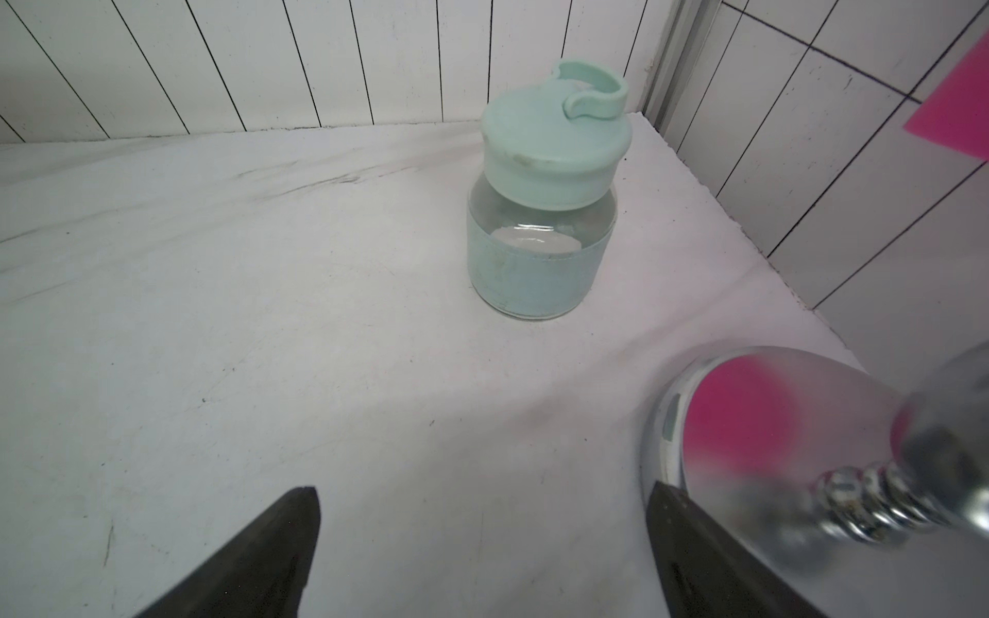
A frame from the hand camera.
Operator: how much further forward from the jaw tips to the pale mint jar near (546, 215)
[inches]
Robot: 4.1 inches
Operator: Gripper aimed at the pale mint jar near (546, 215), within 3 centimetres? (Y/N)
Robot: N
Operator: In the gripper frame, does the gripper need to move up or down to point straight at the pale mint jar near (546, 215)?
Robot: up
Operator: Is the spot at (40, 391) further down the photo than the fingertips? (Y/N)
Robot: N
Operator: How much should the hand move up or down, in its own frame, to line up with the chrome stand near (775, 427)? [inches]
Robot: down by 1.1 inches
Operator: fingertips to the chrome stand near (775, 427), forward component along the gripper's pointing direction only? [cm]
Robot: 5.7 centimetres
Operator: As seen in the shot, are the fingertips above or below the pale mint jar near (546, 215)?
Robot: below
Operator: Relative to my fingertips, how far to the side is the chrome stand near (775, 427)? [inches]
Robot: right by 5.2 inches
